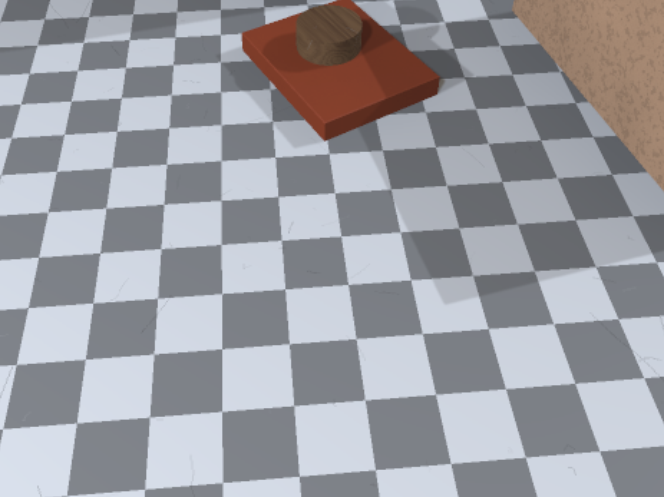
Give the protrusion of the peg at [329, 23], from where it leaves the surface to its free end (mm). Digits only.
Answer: 11
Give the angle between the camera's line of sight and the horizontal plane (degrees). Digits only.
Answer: 51
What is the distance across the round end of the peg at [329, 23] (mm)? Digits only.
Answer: 27
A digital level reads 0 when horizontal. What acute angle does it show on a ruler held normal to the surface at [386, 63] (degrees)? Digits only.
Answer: 90
